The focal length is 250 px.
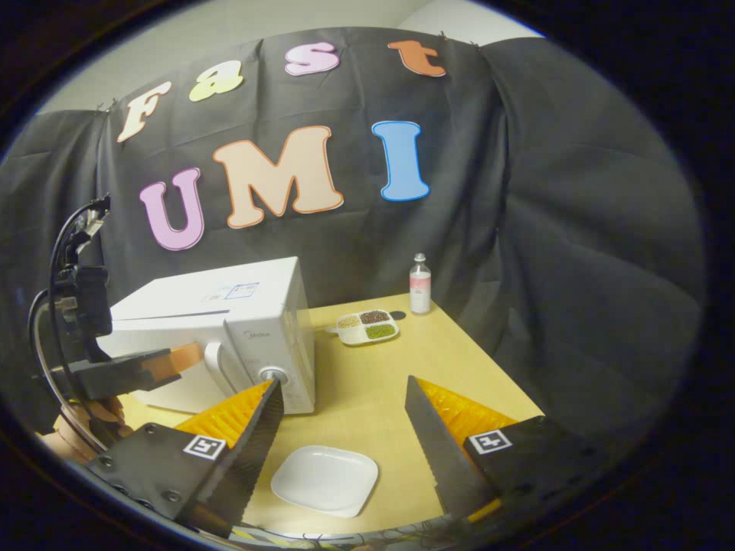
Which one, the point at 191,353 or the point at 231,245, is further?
the point at 231,245

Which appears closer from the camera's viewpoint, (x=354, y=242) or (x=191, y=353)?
(x=191, y=353)

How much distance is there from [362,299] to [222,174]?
2.070 feet

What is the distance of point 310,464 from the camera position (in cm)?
24.4

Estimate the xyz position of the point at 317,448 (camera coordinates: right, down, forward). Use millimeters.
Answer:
(-67, 301, 277)

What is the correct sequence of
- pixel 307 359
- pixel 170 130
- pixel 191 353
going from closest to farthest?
pixel 191 353 → pixel 307 359 → pixel 170 130

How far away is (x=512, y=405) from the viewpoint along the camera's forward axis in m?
0.31

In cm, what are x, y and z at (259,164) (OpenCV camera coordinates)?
(-29.9, -36.3, 58.1)

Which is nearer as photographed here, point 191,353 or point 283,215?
point 191,353

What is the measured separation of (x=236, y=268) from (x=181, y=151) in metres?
0.54

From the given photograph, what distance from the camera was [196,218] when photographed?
23.67 inches

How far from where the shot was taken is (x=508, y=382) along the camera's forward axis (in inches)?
14.37

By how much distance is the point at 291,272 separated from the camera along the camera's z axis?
41.7cm

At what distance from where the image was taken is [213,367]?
245 millimetres

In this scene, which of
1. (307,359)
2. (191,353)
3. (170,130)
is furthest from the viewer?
(170,130)

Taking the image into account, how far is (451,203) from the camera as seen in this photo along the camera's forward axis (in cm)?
69.3

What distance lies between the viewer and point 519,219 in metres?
0.66

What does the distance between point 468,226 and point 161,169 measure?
3.440ft

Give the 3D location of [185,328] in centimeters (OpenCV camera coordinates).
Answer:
(-24.2, 8.1, 25.4)

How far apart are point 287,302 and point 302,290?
187 mm

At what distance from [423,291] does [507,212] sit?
43.3cm

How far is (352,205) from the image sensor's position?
670 millimetres

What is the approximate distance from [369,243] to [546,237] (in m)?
0.56
